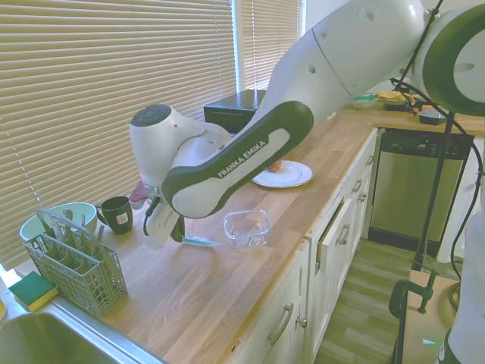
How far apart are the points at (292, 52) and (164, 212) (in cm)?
36.6
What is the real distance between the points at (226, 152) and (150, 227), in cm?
24.6
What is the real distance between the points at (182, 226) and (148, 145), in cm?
27.6
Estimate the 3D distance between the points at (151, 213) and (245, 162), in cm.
23.8
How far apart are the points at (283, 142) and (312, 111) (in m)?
0.055
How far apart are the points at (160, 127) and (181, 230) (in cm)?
30.7
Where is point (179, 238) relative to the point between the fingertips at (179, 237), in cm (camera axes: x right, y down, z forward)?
0.4, -0.1, -1.8
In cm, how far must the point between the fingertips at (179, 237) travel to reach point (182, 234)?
2.3
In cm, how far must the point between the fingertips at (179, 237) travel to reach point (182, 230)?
3.5
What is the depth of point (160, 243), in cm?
58.5
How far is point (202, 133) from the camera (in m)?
0.506
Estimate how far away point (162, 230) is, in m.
0.584
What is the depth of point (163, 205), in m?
0.587
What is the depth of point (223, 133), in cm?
52.7
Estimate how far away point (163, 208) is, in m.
0.583
